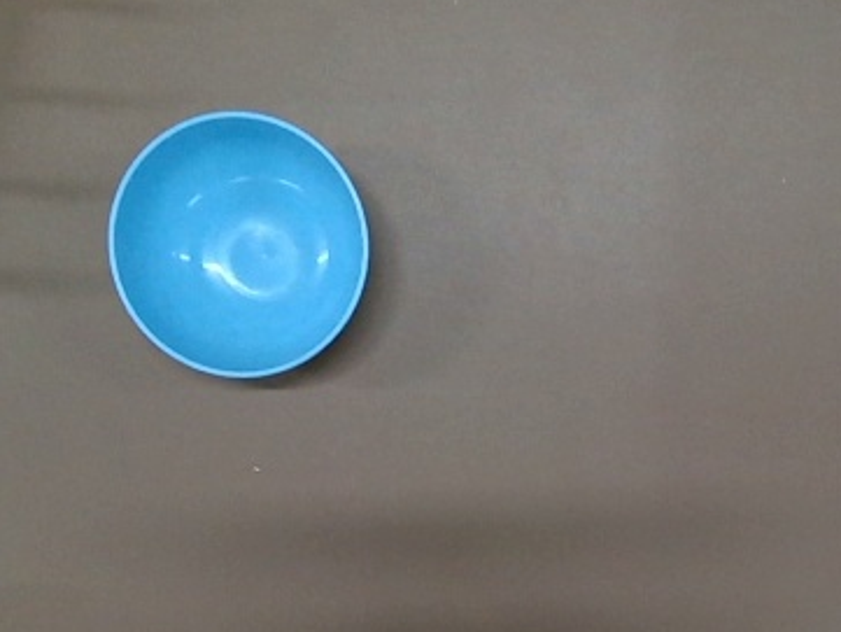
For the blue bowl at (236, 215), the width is 132 mm.
